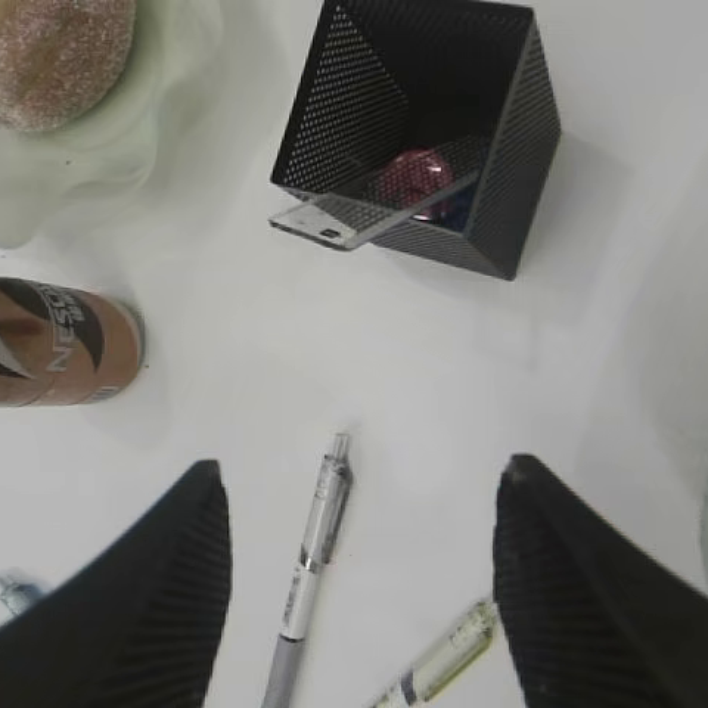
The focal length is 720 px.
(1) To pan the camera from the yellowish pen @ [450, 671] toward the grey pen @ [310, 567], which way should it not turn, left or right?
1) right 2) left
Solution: 1) right
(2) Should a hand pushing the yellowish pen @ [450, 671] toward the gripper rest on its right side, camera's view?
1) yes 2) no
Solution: 1) yes
